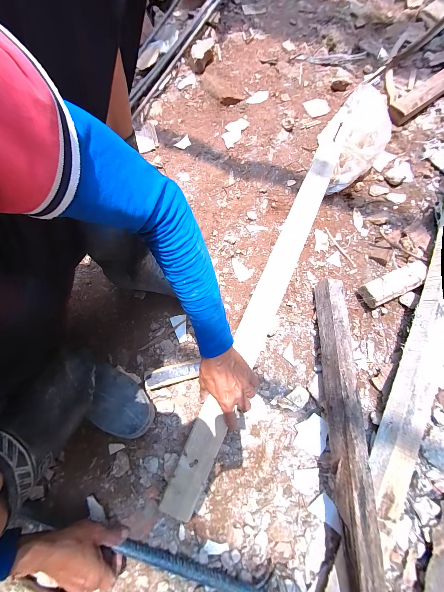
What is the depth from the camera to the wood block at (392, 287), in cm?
52.9
